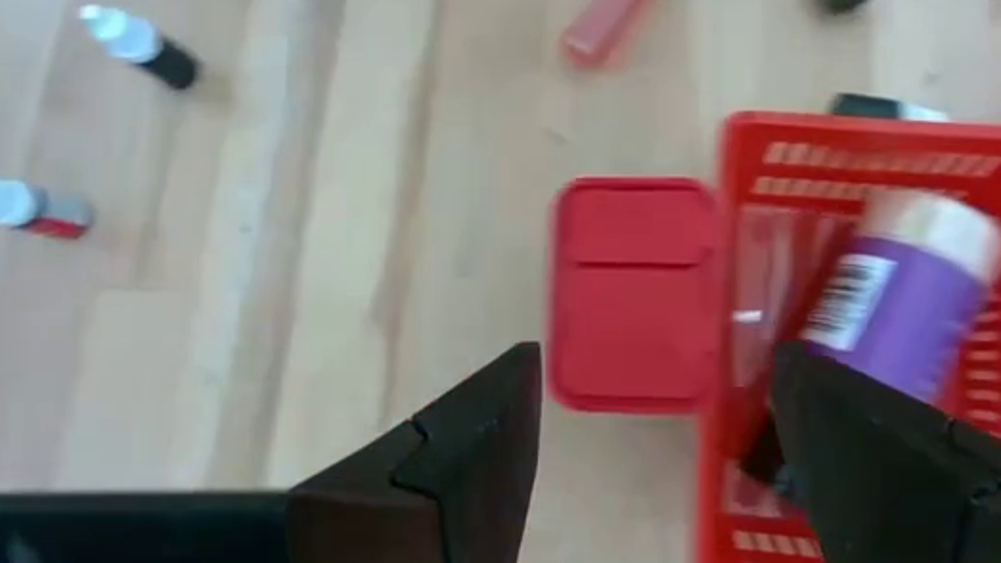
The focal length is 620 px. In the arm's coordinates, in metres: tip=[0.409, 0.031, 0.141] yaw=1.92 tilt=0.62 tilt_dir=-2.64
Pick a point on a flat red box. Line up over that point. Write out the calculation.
Flat red box: pixel (630, 313)
Spot straight below the gripper: (656, 383)
Offset right in the image ≈ -0.007 m
Offset up in the image ≈ 0.019 m
Image right, in the arm's axes = (cos(yaw), sin(yaw)) = (cos(1.92), sin(1.92)) = (-0.342, 0.940)
Image up, in the arm's axes = (-sin(yaw), cos(yaw)) = (-0.940, -0.342)
Move = offset right * image right + offset up * image up = -0.007 * (-0.342, 0.940) + 0.019 * (-0.940, -0.342) = (-0.015, -0.013) m
Target = tip + move = (0.409, 0.031) + (-0.015, -0.013) = (0.394, 0.018) m
Length of the move = sqrt((-0.015)^2 + (-0.013)^2) = 0.01985 m
Lined up before moving (within 0.02 m)? 0.01985 < 0.02, so yes
